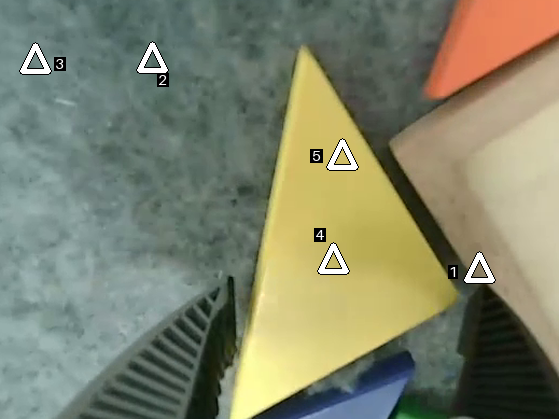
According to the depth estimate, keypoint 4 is 11.6 centimeters from the camera.
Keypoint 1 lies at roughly 11.9 centimeters from the camera.
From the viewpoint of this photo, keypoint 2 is 10.5 centimeters away.
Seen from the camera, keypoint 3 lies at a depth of 10.5 centimeters.
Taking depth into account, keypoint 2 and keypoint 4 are 6.0 centimeters apart.
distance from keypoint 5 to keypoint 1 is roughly 4.6 centimeters
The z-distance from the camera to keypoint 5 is 10.7 centimeters.
